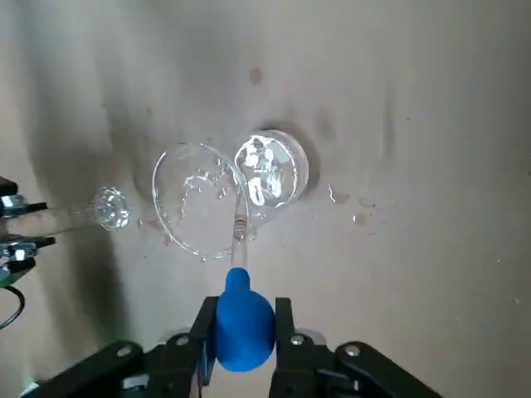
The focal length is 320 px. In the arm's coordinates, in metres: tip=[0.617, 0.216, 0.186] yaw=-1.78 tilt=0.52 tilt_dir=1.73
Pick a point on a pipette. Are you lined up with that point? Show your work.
Pipette: pixel (241, 274)
Spot straight below the gripper: (348, 207)
Gap right in the image ≈ -0.007 m
Gap up in the image ≈ 0.016 m, ignoring height (the point only appears below the landing spot because of the viewpoint)
Image right, in the arm's axes = (cos(yaw), sin(yaw)) = (cos(-1.78), sin(-1.78)) = (-0.208, -0.978)
Image up, in the arm's axes = (-sin(yaw), cos(yaw)) = (0.978, -0.208)
Move = gap right × image right + gap up × image up = -0.007 × (-0.208, -0.978) + 0.016 × (0.978, -0.208) = (0.017, 0.004) m
Goal = tip + move = (0.617, 0.216) + (0.017, 0.004) = (0.634, 0.220) m
Distance to move = √(0.017² + 0.004²) = 0.017 m
Lined up (within 0.02 m)? 0.017 < 0.02, so yes
